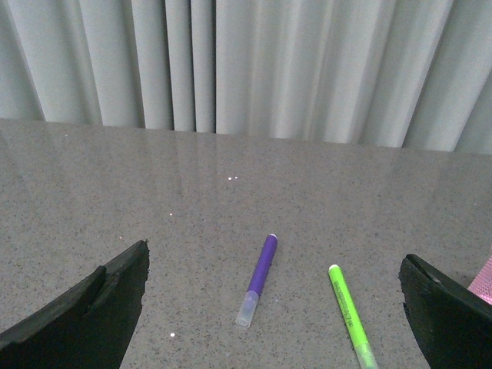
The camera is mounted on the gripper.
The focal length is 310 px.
**Question:** What is the current distance between the fingertips and the green marker near (x=349, y=311)?
[1] 50.8 cm
[2] 26.5 cm
**Answer:** 2

**Question:** Give the straight-line distance between the purple pen near (x=244, y=315) and the tool tip.
[1] 24.8 cm
[2] 50.9 cm
[3] 214.1 cm
[4] 104.4 cm
**Answer:** 1

